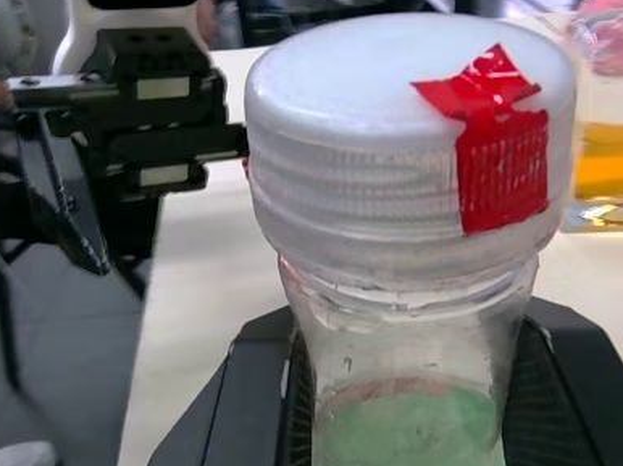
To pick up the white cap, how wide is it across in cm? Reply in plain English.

It measures about 3.4 centimeters.

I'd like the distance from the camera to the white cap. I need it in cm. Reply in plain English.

Depth: 6.1 centimeters.

